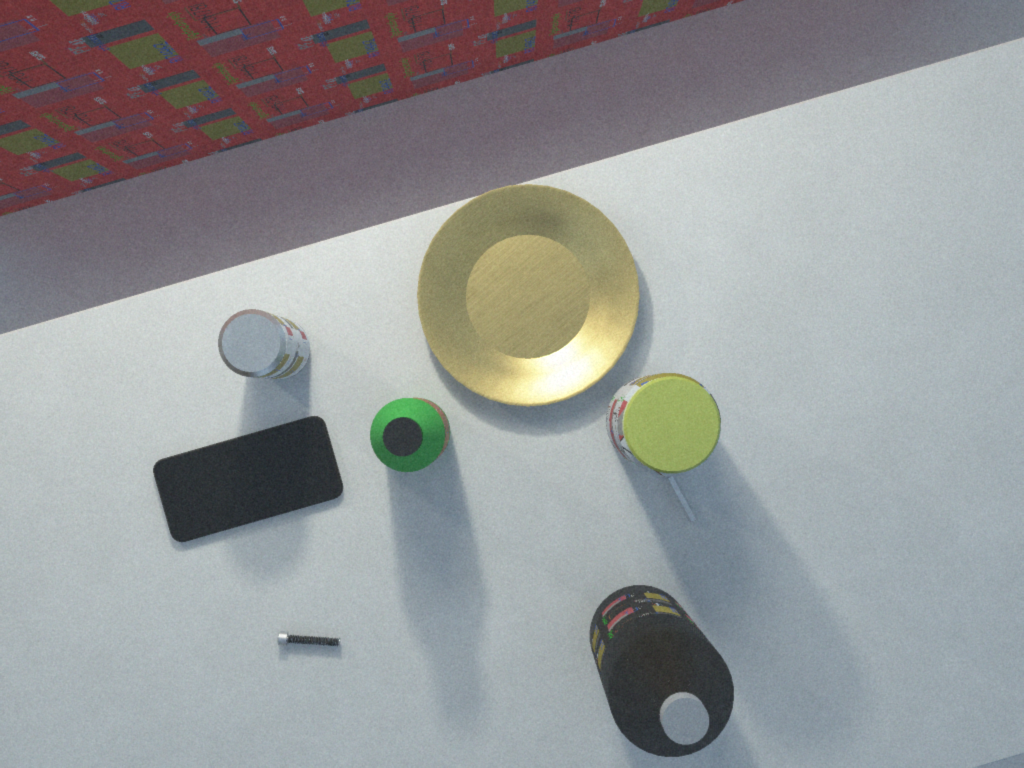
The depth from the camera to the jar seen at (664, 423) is 1027 mm.
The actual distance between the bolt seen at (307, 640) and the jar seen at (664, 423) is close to 377 mm.
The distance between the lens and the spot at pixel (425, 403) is 1074 mm.
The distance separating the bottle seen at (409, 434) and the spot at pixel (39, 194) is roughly 1127 mm.
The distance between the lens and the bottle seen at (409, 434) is 1028 mm.
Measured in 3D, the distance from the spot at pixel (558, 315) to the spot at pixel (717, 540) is 240 mm.
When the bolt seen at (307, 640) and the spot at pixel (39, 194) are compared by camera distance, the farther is the spot at pixel (39, 194).
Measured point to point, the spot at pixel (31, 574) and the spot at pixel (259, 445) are 229 mm apart.
